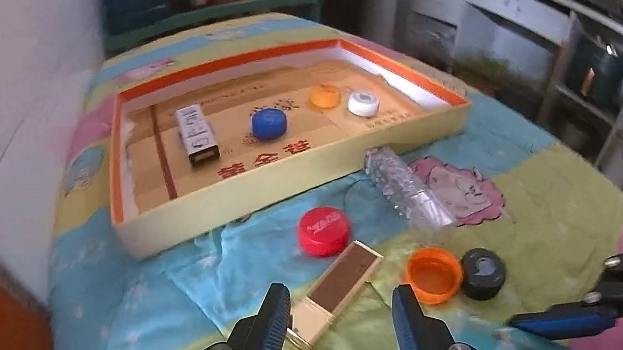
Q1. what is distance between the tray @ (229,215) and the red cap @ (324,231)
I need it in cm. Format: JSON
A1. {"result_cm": 6.0}

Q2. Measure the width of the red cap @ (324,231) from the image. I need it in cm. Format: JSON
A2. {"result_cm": 3.2}

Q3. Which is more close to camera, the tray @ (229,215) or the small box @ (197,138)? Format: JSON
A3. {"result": "tray"}

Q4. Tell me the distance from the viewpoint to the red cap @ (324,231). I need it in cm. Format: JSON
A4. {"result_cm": 17.3}

